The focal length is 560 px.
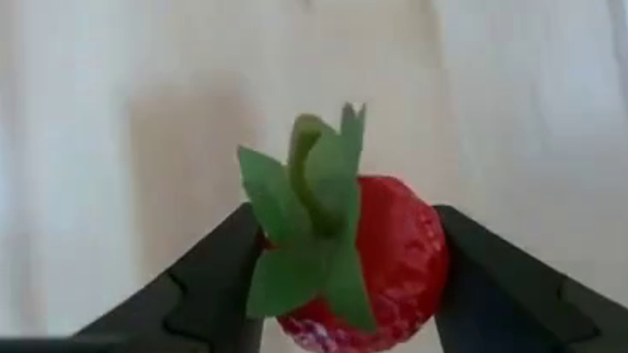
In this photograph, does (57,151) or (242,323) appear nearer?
(242,323)

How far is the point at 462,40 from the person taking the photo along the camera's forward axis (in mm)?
134

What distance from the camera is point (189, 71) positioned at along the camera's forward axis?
0.483ft

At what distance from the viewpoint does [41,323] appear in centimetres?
15.8

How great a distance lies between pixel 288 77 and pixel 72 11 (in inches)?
2.64

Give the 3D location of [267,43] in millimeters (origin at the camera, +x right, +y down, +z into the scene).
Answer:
(-12, -35, 143)

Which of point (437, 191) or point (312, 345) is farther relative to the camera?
point (437, 191)

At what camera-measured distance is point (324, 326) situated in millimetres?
85

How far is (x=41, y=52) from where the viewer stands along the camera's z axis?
155 millimetres

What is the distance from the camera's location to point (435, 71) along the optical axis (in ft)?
0.443

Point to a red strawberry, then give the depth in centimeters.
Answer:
[385,271], 8.5 centimeters

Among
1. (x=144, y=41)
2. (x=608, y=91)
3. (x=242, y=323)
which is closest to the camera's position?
(x=242, y=323)

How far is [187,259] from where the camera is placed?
79 mm

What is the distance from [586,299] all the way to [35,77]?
14.9cm

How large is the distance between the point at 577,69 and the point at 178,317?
0.109 m

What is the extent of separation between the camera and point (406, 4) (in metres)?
0.136

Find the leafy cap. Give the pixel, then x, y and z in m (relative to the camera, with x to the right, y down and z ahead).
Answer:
(314,208), at (0.000, 0.005, 0.089)

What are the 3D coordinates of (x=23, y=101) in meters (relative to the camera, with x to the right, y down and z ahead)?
(-0.085, -0.022, 0.157)

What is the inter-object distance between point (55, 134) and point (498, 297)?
130 mm
